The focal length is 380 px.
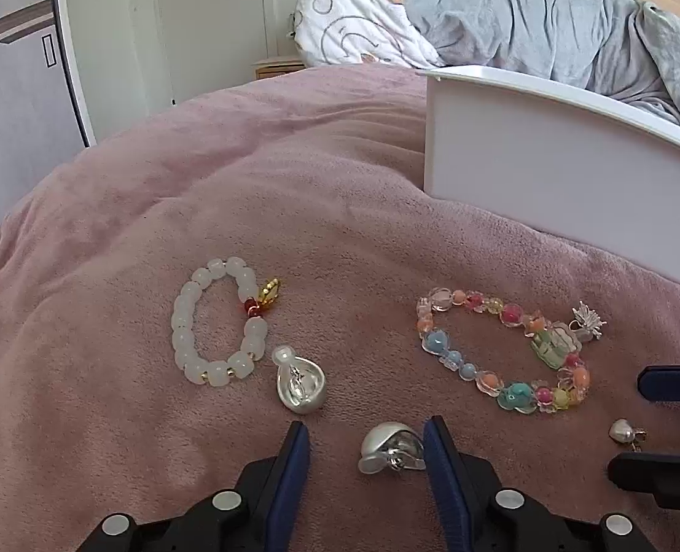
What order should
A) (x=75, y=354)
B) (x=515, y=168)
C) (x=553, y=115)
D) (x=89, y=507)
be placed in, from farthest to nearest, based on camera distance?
(x=515, y=168) > (x=553, y=115) > (x=75, y=354) > (x=89, y=507)

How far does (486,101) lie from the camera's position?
206 mm

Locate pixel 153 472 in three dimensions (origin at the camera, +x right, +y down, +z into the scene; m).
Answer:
(-0.069, 0.067, 0.110)

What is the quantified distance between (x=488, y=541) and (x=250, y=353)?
116mm

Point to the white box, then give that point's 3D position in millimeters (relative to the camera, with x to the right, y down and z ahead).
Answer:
(591, 181), at (156, -67, 196)

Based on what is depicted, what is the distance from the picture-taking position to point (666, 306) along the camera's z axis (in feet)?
0.542

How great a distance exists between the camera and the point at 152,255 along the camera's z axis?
0.201 metres

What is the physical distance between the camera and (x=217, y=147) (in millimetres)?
320

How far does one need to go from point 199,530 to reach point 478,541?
58mm

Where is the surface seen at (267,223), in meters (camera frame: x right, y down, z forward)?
(-0.043, -0.032, 0.223)

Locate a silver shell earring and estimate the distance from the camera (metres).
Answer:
(388,447), 0.115 metres

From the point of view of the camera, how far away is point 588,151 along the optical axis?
186 mm

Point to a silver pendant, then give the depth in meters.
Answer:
[300, 382], 0.137 meters

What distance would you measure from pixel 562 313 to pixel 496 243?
0.059 metres

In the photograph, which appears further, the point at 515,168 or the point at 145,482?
the point at 515,168

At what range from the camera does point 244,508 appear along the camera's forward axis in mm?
69

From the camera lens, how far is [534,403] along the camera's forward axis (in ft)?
0.424

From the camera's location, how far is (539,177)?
218 mm

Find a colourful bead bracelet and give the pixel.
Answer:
[505, 350]

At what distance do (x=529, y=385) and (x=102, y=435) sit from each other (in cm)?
17.5

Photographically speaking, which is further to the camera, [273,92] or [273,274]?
[273,92]

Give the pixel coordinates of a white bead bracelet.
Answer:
(219, 330)
